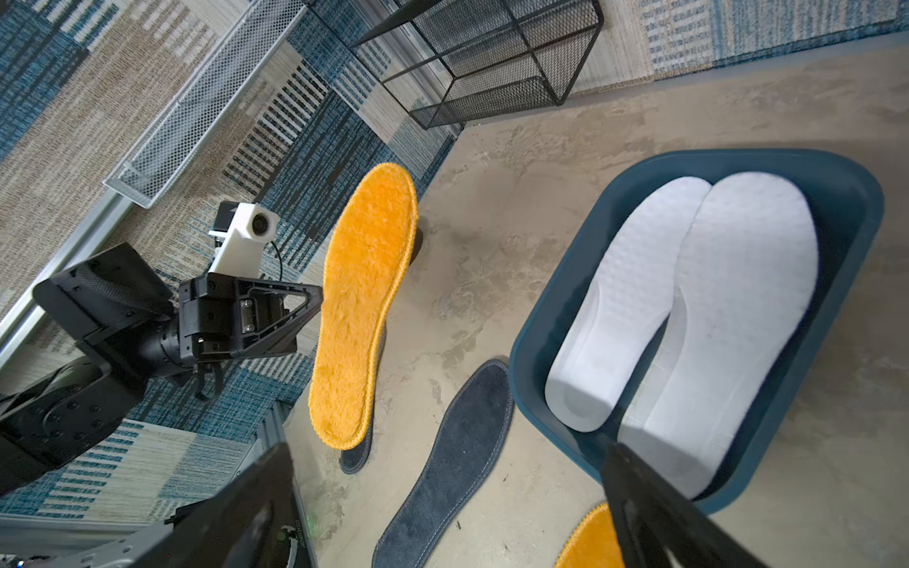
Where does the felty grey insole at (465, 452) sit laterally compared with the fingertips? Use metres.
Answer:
Right 0.016 metres
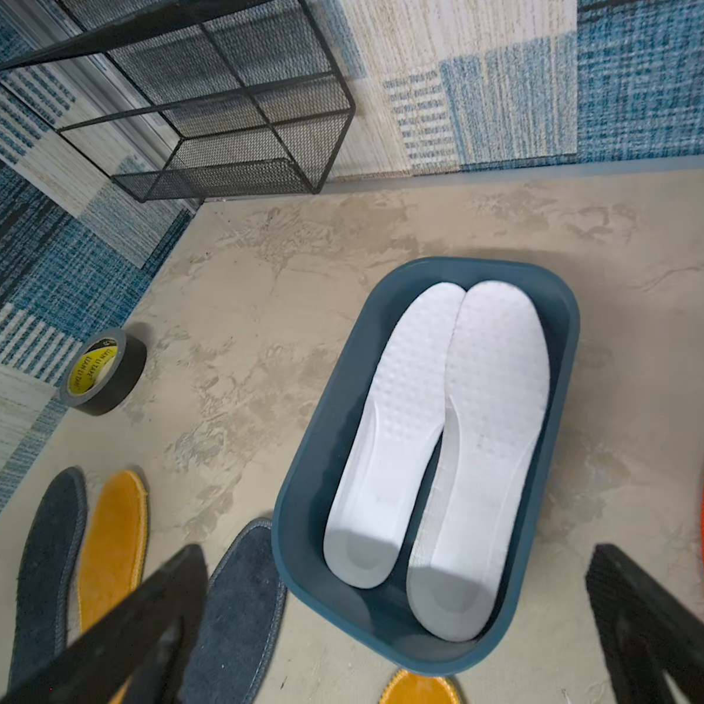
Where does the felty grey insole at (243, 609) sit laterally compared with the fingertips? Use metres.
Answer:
Left 0.124 metres
